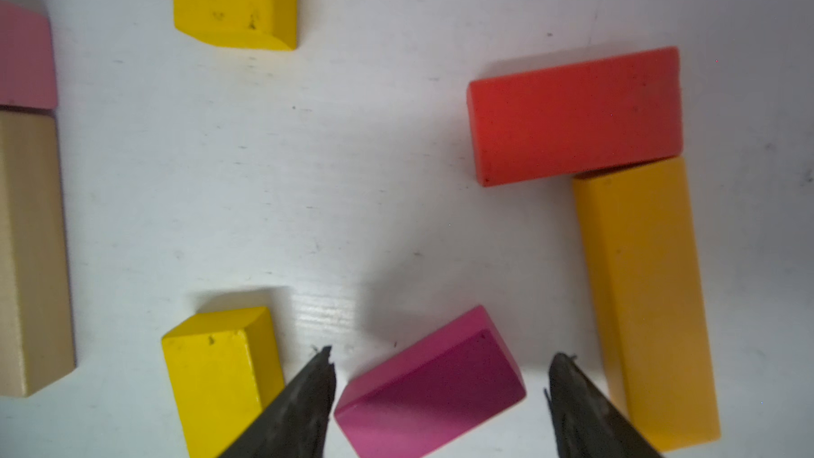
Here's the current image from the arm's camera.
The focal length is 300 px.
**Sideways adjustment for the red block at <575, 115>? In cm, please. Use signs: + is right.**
3.7

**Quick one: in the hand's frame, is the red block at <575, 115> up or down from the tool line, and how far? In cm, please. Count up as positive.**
6.8

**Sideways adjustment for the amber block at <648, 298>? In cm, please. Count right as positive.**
6.3

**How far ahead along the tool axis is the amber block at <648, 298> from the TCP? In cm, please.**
1.1

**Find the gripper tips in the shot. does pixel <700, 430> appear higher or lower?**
Lower.

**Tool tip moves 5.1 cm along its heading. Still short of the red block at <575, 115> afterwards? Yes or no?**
No.

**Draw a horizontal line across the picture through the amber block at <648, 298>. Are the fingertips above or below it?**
Below.

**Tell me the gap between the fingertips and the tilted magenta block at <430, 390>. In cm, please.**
0.8

